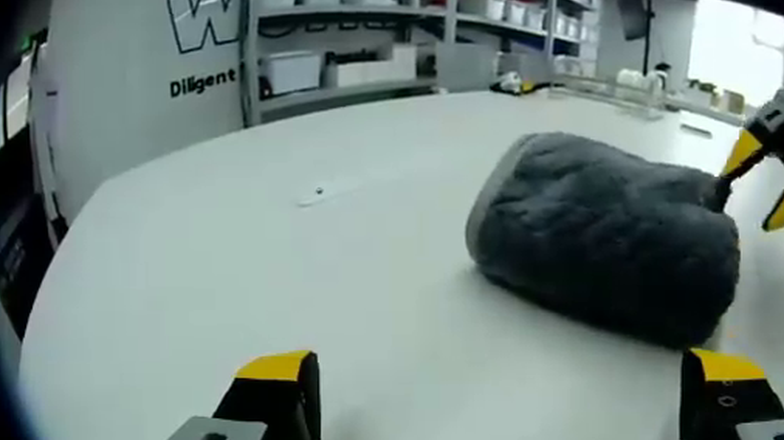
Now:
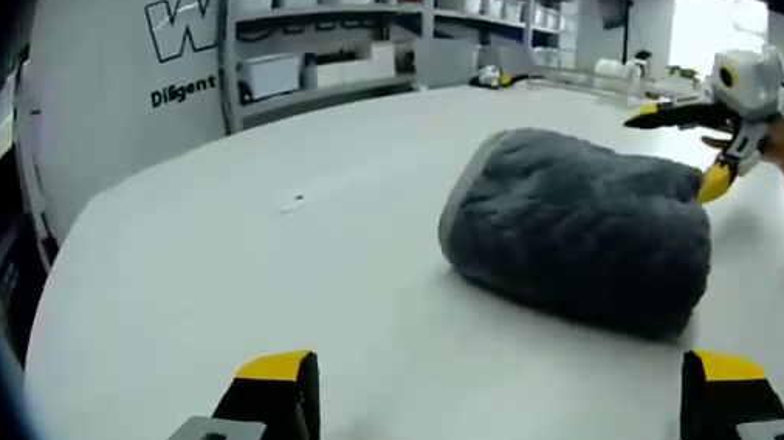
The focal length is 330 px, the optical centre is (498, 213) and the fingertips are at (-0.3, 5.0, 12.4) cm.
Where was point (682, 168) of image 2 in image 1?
[711, 179]
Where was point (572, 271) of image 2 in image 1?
[601, 275]
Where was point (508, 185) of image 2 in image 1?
[540, 186]
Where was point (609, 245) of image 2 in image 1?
[641, 250]
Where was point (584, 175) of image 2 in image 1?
[617, 180]
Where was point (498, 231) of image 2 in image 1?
[528, 232]
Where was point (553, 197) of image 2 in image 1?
[585, 200]
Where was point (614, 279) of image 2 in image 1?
[644, 284]
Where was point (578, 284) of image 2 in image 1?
[607, 288]
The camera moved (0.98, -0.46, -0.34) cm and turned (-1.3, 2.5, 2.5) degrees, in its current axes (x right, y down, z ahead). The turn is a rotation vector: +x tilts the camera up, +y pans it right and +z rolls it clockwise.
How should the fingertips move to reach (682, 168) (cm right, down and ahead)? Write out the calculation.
Same point in image 1: (711, 179)
Lens distortion: too large to triangulate
Estimated depth ≈ 21.6 cm
Right of the camera ≈ 13.7 cm
Down from the camera ≈ -3.3 cm
From the fingertips = (right, down, depth) − fingertips = (13.7, -3.3, 21.6) − (-0.3, 5.0, 12.4) = (14.0, -8.3, 9.2) cm
Between the fingers? no
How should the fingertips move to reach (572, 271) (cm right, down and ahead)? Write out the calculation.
Same point in image 1: (601, 275)
Lens distortion: too large to triangulate
Estimated depth ≈ 18.5 cm
Right of the camera ≈ 4.3 cm
Down from the camera ≈ 3.4 cm
From the fingertips = (right, down, depth) − fingertips = (4.3, 3.4, 18.5) − (-0.3, 5.0, 12.4) = (4.6, -1.6, 6.1) cm
Between the fingers? no
